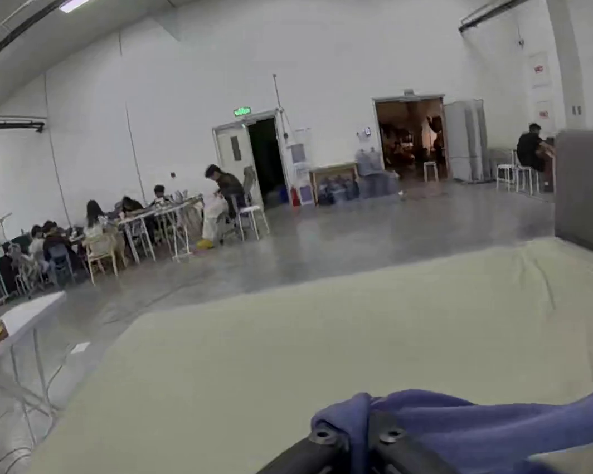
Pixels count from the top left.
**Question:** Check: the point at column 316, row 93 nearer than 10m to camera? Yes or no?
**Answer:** yes

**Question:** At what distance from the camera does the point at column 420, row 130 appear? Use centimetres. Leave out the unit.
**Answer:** 707.5

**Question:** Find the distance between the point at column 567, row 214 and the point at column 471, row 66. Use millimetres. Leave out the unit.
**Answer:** 7035

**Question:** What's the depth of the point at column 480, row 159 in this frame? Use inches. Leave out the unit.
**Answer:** 221.4

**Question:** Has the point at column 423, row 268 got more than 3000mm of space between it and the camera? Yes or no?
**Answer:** no

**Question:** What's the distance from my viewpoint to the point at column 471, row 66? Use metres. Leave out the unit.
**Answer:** 6.072

